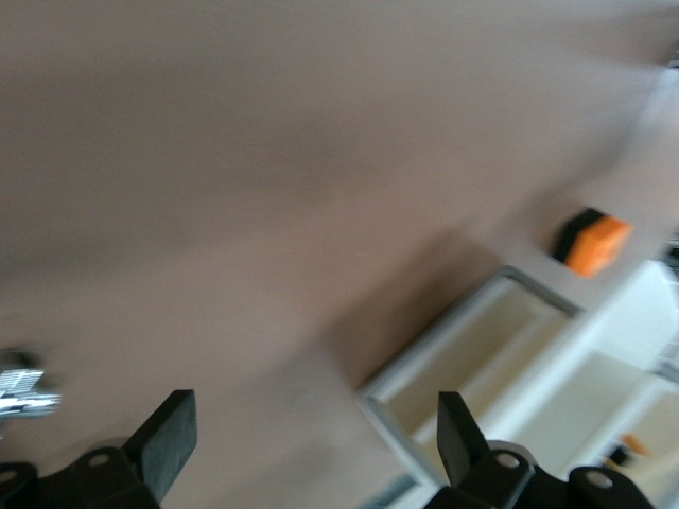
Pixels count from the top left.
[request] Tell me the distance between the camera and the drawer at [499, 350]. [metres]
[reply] about 0.548 meters
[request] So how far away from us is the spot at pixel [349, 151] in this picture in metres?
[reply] about 0.295 meters
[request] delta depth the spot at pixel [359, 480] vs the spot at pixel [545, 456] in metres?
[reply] about 0.304 meters
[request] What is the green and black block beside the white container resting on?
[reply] It's orange and black, resting on the tabletop.
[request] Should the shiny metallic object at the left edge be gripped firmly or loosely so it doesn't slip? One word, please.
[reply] Firmly
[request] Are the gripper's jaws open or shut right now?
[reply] The gripper is open, with a wide gap between its two black fingers.
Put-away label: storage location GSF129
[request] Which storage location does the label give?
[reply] GSF129
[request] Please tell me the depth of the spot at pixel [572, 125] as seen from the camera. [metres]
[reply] about 0.472 meters
